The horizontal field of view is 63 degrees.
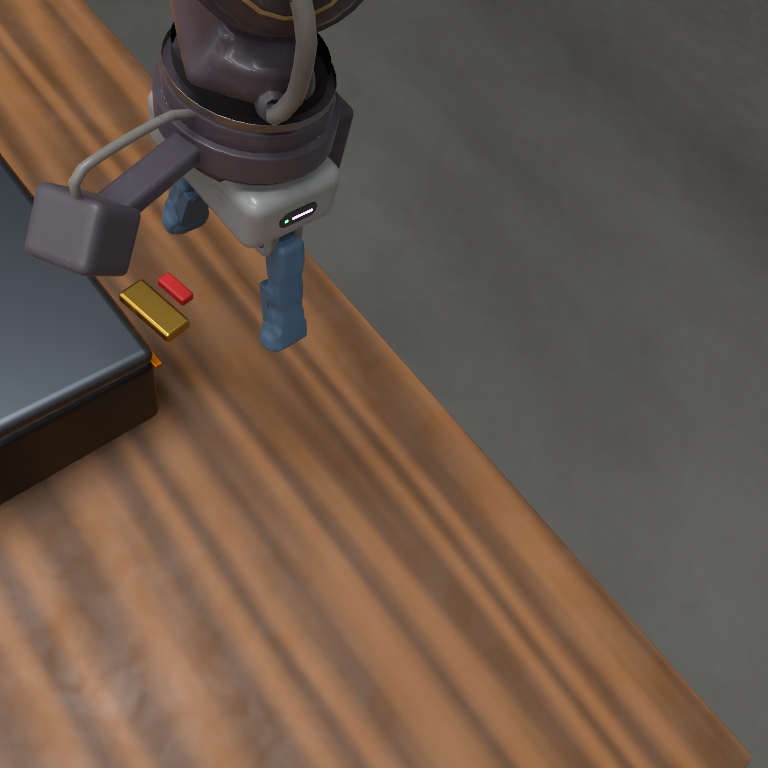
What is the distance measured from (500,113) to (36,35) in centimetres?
183.2

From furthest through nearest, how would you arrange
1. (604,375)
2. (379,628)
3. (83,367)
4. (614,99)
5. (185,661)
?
(614,99)
(604,375)
(379,628)
(185,661)
(83,367)

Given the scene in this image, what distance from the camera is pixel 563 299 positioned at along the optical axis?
1880 mm

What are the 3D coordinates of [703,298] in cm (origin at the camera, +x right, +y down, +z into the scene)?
(104.1, -27.9, 204.5)

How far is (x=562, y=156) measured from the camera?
86.59 inches

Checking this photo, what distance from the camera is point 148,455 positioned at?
0.496m

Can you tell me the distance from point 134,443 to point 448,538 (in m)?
0.268

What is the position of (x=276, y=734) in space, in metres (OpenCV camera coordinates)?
(-0.074, 0.241, 0.431)

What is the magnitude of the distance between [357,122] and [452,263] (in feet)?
1.930

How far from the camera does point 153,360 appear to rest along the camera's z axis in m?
0.438

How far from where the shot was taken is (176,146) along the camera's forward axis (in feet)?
0.721

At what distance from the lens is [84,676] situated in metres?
0.418

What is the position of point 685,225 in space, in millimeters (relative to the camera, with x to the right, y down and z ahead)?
(1056, -555, 2199)

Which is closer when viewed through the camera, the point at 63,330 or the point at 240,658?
the point at 63,330

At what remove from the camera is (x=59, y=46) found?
0.673m

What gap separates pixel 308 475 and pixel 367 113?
1791 mm

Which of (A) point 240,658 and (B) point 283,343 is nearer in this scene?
(B) point 283,343

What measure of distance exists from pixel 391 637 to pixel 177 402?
0.256 m

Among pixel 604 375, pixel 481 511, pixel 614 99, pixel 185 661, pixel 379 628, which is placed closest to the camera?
pixel 185 661

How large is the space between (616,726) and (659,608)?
113.6 centimetres

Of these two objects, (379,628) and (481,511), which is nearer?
(379,628)

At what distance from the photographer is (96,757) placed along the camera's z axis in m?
0.400

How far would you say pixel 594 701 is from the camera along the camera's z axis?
1.633 feet
